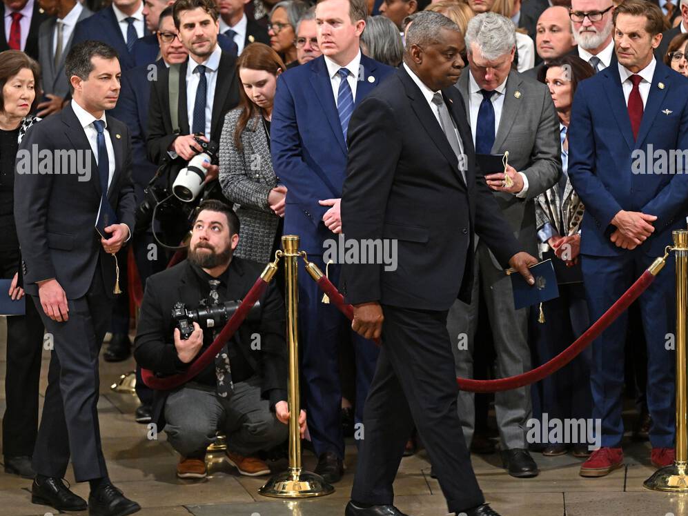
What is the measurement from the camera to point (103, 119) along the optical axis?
22.0 ft

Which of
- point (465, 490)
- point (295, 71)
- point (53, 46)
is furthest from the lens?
point (53, 46)

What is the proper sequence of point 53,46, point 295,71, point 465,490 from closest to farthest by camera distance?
point 465,490 → point 295,71 → point 53,46

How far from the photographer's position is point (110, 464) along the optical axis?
296 inches

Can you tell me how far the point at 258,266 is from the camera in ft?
24.8

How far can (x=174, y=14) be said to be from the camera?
27.0 ft

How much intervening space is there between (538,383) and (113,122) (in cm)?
272

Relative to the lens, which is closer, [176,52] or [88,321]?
[88,321]

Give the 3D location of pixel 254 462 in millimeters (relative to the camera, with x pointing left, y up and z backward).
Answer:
(452, -1032, -7312)

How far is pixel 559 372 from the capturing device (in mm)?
7751

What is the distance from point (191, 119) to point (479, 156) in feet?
6.33

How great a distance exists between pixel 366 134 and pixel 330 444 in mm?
1996

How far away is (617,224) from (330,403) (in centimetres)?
169

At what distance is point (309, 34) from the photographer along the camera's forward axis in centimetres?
784

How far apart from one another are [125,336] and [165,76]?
6.75 feet

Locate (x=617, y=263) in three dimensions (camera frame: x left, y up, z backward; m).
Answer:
(-1.38, -0.03, -7.30)

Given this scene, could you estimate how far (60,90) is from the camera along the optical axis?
9.56 m

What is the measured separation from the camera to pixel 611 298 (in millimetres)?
7323

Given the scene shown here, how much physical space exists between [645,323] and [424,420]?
1.92 m

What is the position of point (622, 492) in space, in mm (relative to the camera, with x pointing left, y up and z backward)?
(-1328, -1119, -6904)

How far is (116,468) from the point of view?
7456 mm

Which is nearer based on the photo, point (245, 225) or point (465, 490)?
point (465, 490)
